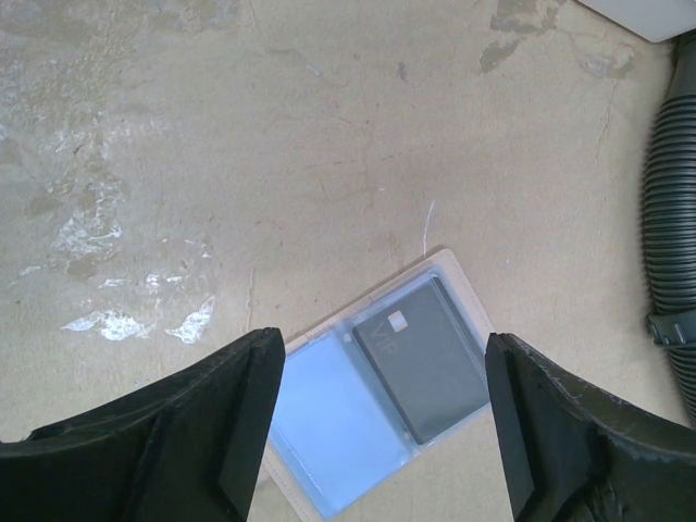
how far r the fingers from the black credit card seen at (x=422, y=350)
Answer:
Estimated at 14.3 cm.
